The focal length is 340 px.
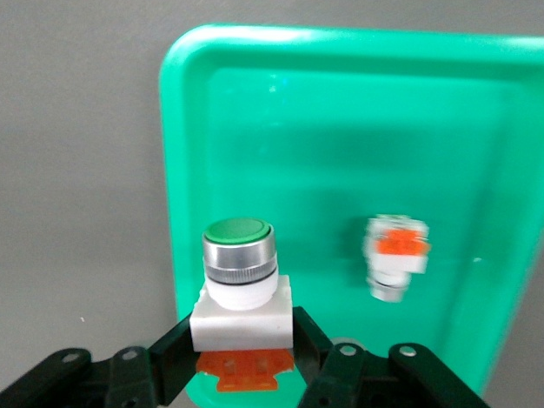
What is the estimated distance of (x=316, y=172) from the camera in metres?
0.254

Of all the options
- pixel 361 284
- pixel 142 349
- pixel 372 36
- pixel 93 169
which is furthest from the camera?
pixel 361 284

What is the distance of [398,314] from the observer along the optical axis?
29.6 centimetres

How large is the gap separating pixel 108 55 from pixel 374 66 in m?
0.181

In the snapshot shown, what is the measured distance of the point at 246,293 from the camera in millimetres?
122

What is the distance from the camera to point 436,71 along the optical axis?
217 millimetres

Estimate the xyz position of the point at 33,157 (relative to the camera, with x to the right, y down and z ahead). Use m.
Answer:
(-0.186, -0.037, 0.261)

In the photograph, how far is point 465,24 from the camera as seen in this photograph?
8.41 inches

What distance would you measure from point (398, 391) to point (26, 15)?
0.977 feet

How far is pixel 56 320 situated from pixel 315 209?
270 mm

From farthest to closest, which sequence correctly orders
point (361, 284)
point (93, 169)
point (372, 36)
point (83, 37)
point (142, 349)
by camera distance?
point (361, 284)
point (93, 169)
point (83, 37)
point (372, 36)
point (142, 349)

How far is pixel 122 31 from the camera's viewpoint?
0.739 ft

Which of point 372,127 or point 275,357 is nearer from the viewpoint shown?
point 275,357

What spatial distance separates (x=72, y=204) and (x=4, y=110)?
0.082m

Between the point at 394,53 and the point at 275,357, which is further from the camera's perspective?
the point at 394,53

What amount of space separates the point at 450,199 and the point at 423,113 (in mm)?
70

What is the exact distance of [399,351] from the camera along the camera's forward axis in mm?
103

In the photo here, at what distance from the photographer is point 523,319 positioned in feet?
0.959

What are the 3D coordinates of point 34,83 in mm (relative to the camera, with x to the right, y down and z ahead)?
(-170, -87, 240)

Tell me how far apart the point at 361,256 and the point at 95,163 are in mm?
224

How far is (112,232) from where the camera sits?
28.2 centimetres

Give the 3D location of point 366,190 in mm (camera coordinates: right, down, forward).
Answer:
(72, -11, 257)

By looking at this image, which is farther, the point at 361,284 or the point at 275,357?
the point at 361,284
